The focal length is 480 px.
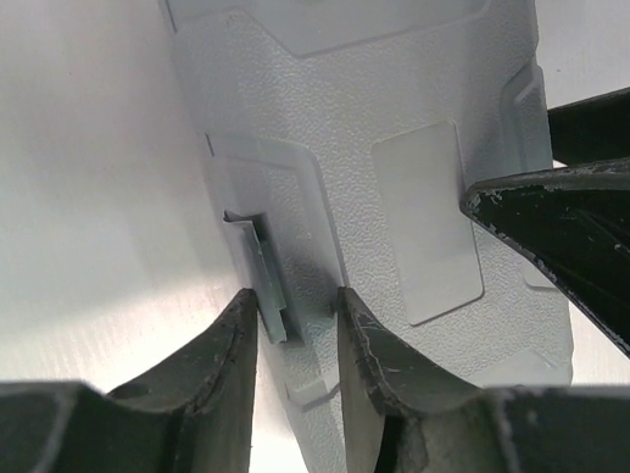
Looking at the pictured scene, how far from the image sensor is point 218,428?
0.233 feet

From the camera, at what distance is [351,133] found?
0.460 feet

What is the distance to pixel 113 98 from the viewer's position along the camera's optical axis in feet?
0.523

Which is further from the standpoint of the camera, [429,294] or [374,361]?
[429,294]

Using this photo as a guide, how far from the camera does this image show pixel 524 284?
0.174 metres

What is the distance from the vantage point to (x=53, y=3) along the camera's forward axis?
5.84 inches

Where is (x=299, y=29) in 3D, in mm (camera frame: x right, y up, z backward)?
(-4, 56, -129)

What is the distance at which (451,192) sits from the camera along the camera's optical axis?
0.156 meters

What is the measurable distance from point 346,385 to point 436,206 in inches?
2.79

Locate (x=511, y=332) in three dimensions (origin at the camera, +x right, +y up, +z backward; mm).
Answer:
(72, -35, -175)

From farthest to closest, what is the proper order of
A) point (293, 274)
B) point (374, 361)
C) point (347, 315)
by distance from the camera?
1. point (293, 274)
2. point (347, 315)
3. point (374, 361)

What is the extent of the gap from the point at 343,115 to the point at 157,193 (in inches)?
2.94

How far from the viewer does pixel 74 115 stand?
156 mm

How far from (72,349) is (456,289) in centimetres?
13.8

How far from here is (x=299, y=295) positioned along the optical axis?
144mm

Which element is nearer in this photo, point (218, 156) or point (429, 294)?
point (218, 156)

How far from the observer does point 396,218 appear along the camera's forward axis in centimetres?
15.0

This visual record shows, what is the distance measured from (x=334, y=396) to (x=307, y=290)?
38 millimetres

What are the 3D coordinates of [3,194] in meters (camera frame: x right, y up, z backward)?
(-0.103, 0.014, -0.153)

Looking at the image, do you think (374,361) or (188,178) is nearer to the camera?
(374,361)

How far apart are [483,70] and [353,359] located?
4.20 inches

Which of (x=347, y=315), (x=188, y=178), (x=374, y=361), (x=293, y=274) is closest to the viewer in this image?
(x=374, y=361)

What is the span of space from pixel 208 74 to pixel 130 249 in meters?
0.074
